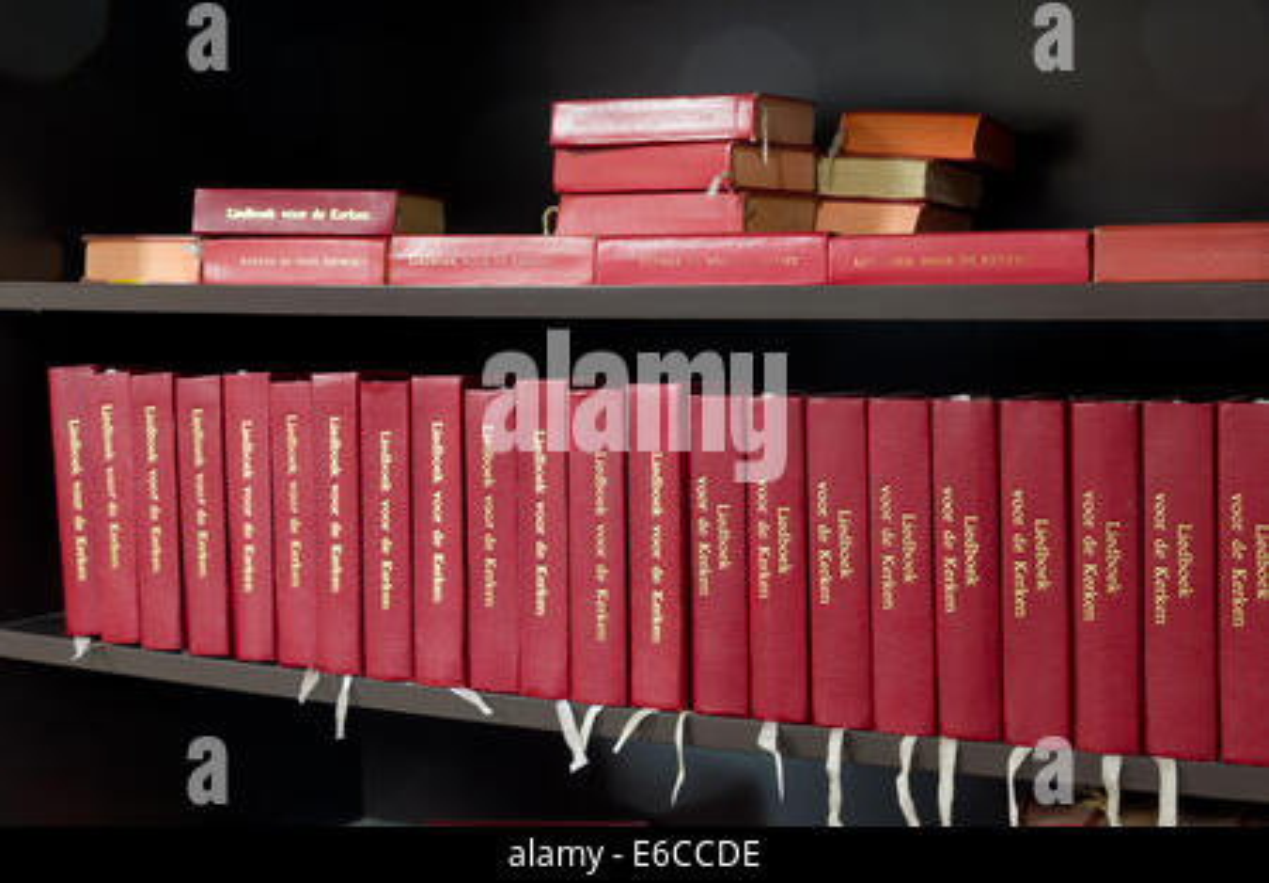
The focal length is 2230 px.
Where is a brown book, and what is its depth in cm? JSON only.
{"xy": [929, 136], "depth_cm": 136.7}
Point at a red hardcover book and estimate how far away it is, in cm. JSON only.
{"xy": [1180, 579], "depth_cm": 119.7}
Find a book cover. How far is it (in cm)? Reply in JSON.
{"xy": [1106, 576], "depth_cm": 120.9}
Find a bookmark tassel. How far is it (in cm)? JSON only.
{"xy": [833, 774], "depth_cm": 127.0}
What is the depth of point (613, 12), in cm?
156.9
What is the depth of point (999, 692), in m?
1.243
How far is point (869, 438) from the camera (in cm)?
125.3
